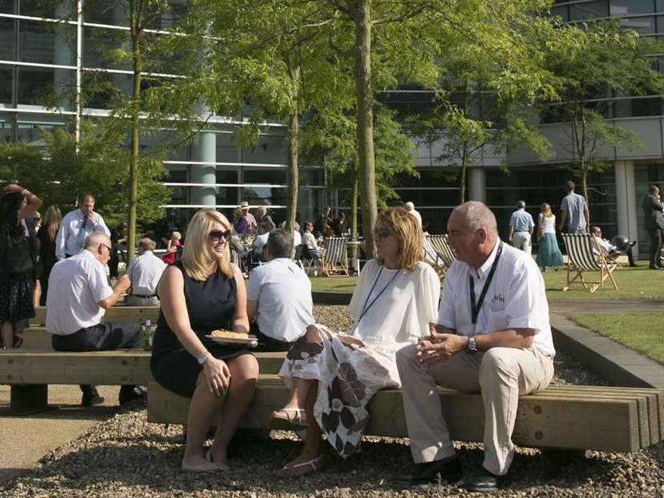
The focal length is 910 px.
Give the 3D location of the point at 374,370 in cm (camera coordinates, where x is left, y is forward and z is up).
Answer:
(-23, 504, -67)

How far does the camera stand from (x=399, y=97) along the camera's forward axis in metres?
41.3

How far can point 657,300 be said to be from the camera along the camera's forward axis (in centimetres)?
1340

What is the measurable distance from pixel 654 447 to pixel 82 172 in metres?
21.5

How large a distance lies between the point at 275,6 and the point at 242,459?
29.9ft

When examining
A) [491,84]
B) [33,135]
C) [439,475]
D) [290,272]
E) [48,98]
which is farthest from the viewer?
[33,135]

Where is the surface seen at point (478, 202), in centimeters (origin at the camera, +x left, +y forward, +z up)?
(-81, 500, 25)

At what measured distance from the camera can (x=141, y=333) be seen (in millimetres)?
7864

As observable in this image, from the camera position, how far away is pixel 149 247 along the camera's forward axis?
11801 mm

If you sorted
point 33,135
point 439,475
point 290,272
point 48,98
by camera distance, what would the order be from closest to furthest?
point 439,475
point 290,272
point 48,98
point 33,135

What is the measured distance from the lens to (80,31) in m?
34.1

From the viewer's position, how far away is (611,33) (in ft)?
46.6

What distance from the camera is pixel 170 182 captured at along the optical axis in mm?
36020

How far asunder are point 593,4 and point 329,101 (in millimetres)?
23028

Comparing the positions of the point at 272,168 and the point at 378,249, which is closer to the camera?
the point at 378,249

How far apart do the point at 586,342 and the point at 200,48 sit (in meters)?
8.89

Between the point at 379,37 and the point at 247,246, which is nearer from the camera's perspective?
the point at 379,37

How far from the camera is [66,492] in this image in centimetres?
479

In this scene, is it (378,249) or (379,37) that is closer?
(378,249)

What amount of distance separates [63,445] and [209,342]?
4.55 feet

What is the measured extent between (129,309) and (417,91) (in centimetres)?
3180

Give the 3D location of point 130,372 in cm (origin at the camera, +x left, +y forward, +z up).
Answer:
(156, 702, -96)

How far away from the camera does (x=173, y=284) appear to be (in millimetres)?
5389
